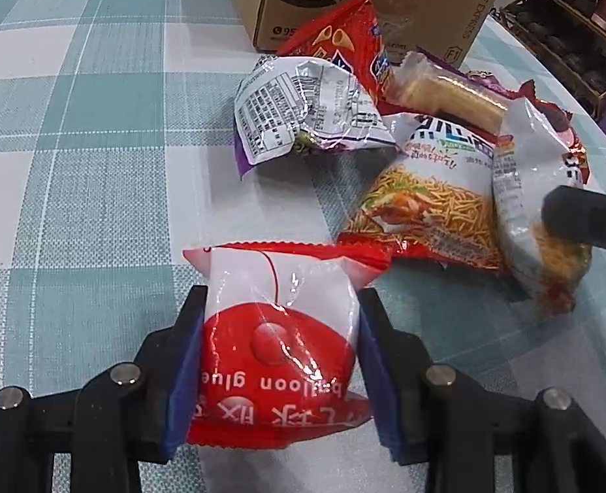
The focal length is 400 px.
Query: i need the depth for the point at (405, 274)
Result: Approximately 21.4 cm
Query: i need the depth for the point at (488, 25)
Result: Approximately 56.1 cm
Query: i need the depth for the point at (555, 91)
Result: Approximately 45.9 cm
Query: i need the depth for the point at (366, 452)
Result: Approximately 15.4 cm
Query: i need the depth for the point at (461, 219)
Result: Approximately 18.6 cm
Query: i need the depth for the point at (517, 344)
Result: Approximately 20.0 cm
